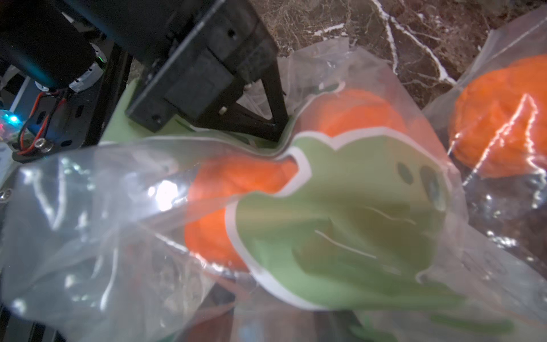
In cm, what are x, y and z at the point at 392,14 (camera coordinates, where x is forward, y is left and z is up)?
(23.0, -14.4, 17.5)

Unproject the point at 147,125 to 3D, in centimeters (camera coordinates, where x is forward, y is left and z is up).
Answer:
(8.1, 5.3, 1.7)

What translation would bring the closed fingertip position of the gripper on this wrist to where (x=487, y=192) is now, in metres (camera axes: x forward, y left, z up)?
(0.049, -0.161, 0.034)

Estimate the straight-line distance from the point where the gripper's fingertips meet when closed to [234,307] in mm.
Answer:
36

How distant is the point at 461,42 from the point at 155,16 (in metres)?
0.289

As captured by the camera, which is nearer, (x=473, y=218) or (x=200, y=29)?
(x=200, y=29)

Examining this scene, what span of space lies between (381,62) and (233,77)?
18.4 centimetres

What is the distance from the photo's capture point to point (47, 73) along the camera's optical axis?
18.5cm

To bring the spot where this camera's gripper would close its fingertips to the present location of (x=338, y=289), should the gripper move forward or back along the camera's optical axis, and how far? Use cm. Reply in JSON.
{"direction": "back", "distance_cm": 3.7}

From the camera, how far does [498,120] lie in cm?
11.5

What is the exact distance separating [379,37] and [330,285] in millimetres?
256

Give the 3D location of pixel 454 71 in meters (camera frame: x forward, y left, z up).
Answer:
(0.191, -0.182, 0.092)

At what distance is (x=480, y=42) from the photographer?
0.666 ft

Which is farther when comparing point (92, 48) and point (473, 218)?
point (92, 48)

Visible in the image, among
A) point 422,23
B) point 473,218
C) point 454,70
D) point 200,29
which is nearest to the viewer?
point 200,29

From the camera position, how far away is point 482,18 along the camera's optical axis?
0.711 feet

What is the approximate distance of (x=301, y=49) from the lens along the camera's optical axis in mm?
218

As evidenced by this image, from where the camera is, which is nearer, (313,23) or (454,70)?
(454,70)

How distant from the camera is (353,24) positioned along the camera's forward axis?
22.7cm

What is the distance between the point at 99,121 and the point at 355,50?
11.08 inches

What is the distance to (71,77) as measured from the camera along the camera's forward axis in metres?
0.197

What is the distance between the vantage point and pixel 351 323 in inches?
2.62

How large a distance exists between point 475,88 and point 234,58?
0.528 feet

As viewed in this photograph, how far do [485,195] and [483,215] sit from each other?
16 mm

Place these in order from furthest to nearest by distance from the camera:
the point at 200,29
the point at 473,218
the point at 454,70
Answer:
the point at 454,70
the point at 473,218
the point at 200,29

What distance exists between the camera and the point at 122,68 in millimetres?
228

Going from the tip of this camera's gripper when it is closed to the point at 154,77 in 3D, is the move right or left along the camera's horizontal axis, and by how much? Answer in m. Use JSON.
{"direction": "left", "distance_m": 0.046}
